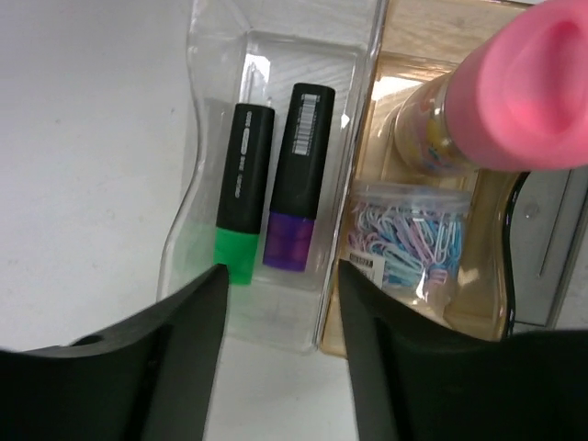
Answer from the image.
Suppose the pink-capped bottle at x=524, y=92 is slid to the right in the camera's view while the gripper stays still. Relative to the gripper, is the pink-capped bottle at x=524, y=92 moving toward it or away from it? Away from it
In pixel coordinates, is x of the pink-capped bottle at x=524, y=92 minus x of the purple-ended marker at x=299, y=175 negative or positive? Positive
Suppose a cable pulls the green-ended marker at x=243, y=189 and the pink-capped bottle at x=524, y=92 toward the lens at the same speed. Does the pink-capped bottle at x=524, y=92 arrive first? Yes
